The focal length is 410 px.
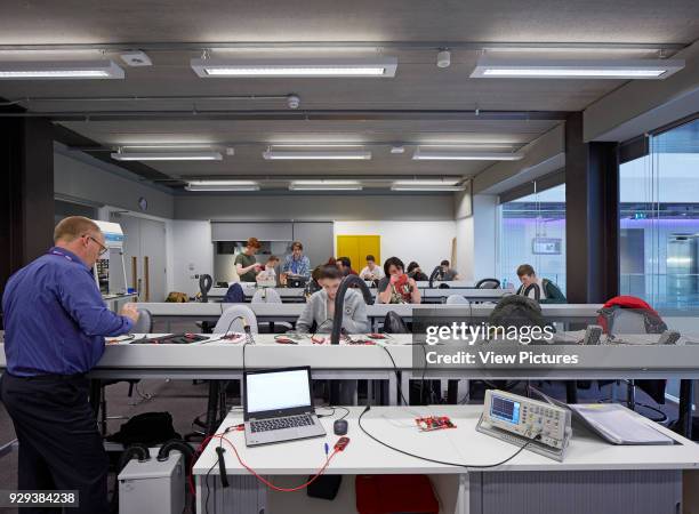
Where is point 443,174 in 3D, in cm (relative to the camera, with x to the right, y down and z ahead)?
(199, -175, 877)

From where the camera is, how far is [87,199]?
7.00 metres

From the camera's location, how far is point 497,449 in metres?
1.64

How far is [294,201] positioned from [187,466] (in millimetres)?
8221

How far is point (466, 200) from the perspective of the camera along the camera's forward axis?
9.17m

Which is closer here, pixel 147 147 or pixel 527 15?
pixel 527 15

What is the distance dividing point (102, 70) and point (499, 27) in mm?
3203

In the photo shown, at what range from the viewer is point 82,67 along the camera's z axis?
340 centimetres

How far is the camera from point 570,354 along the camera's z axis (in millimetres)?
2000

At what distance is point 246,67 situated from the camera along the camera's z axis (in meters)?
3.34

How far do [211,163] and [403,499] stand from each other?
273 inches

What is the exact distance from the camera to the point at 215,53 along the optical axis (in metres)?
3.54

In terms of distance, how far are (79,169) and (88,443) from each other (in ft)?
20.8

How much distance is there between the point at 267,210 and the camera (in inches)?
396

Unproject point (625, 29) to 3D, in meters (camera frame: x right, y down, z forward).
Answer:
(2.13, -1.76, 3.20)

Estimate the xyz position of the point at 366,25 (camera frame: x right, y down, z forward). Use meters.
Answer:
(0.13, -1.75, 3.14)

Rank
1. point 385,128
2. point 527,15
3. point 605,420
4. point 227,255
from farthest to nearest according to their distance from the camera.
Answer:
point 227,255
point 385,128
point 527,15
point 605,420

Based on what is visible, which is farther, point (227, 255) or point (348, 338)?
point (227, 255)

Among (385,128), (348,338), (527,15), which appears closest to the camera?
(348,338)

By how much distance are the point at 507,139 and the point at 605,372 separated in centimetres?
494

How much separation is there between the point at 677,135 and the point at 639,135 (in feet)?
1.18

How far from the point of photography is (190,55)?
3.58m

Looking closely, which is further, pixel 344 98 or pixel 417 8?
pixel 344 98
